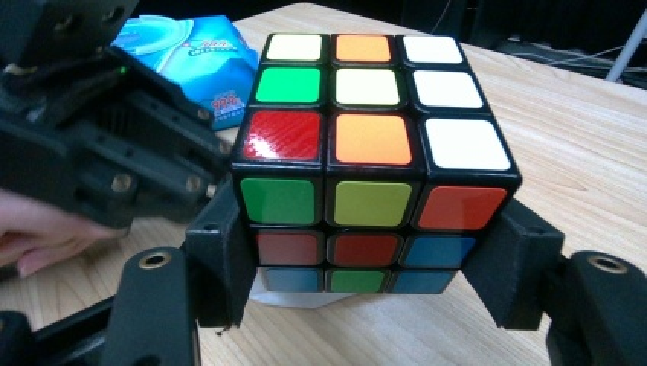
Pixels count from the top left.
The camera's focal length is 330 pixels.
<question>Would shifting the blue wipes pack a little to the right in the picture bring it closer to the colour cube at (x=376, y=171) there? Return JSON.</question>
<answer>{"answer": "yes"}</answer>
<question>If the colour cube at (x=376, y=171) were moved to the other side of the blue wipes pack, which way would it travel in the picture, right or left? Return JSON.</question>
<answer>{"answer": "left"}</answer>
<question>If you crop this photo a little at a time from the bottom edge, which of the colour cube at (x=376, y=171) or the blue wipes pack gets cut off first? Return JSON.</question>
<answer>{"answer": "the colour cube"}</answer>
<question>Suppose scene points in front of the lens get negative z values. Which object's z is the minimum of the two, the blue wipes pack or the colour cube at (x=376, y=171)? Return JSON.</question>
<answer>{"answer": "the blue wipes pack"}</answer>
